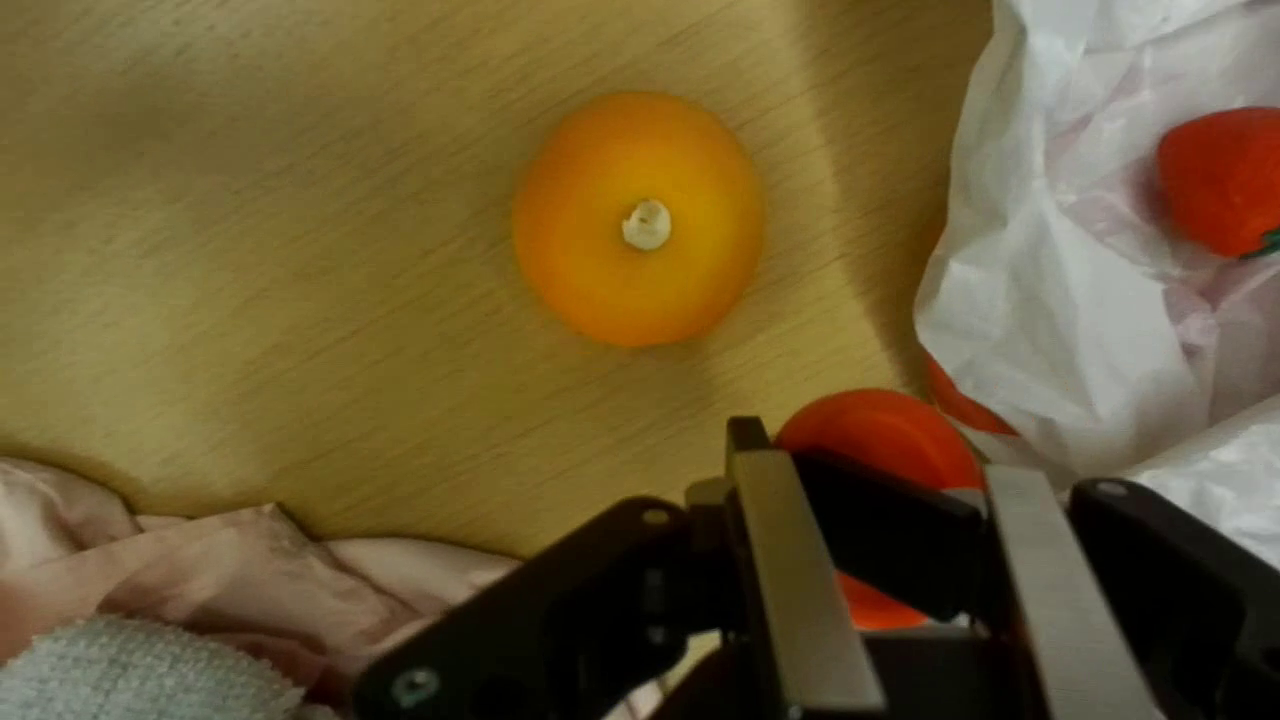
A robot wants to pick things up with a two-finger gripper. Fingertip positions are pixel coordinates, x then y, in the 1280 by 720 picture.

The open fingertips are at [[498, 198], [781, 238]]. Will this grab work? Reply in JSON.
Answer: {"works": true}

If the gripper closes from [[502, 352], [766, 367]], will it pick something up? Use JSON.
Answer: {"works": false, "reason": "slips"}

